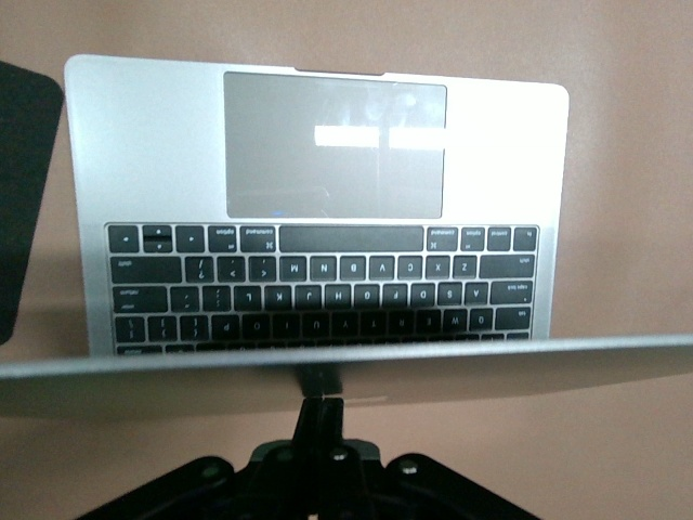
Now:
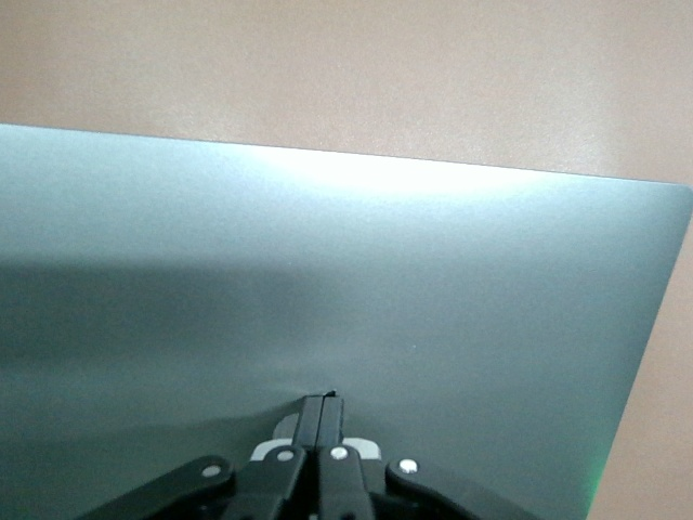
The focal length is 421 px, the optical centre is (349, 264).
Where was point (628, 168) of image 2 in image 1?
[610, 72]
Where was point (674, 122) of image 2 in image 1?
[657, 29]
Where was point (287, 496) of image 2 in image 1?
on the gripper
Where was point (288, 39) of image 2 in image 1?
out of view
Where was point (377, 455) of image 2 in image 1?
moved
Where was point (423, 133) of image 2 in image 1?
[431, 48]
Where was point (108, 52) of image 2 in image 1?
out of view
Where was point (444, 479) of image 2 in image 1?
on the gripper
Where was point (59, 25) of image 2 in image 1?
out of view
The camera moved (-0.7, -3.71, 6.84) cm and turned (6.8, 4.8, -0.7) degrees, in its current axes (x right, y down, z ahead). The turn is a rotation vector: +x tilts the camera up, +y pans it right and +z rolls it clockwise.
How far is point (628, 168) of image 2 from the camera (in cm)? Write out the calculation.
Match in image 1: (610, 72)
Lens distortion: small
With the camera's turn undone = (610, 72) rotated by (-6.8, -4.8, 0.7) degrees = (555, 139)
Shift in x = 555 - 628 = -73 px
Pixels from centre = 555 - 349 = 206 px
Depth = (focal length * move right - pixels from centre * move ahead) / shift = (421 * (-0.7) - 206 * 6.84) / (-73) = (-294.7 - 1409.04) / (-73) = -1703.74 / (-73) = 23.3 cm
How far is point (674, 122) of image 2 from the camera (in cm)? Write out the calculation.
Match in image 1: (657, 29)
Lens distortion: small
With the camera's turn undone = (657, 29) rotated by (-6.8, -4.8, 0.7) degrees = (594, 104)
Shift in x = 594 - 674 = -80 px
Pixels from centre = 594 - 349 = 245 px
Depth = (focal length * move right - pixels from centre * move ahead) / shift = (421 * (-0.7) - 245 * 6.84) / (-80) = (-294.7 - 1675.8) / (-80) = -1970.5 / (-80) = 24.6 cm
